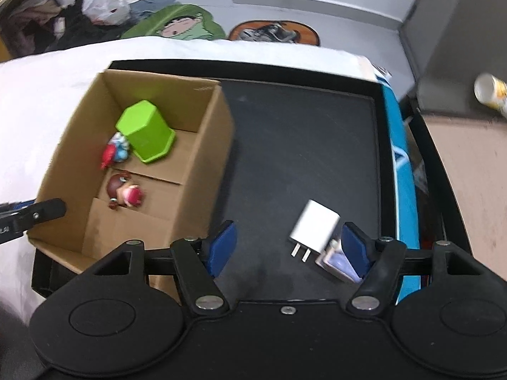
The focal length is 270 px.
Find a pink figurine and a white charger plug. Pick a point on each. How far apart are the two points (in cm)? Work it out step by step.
Pink figurine: at (126, 195), depth ~ 25.1 cm
White charger plug: at (314, 226), depth ~ 27.3 cm
Offset in the image plane ~ 20.8 cm
Depth offset = 27.3 - 25.1 = 2.2 cm
Total distance = sqrt(offset in the image plane**2 + depth offset**2) = sqrt(20.8**2 + 2.2**2) = 20.9 cm
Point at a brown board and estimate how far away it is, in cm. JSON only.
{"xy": [494, 191], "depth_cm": 38.2}
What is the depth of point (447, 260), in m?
0.076
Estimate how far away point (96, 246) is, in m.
0.240
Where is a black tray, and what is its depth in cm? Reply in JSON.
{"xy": [305, 141], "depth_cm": 33.6}
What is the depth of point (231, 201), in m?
0.295
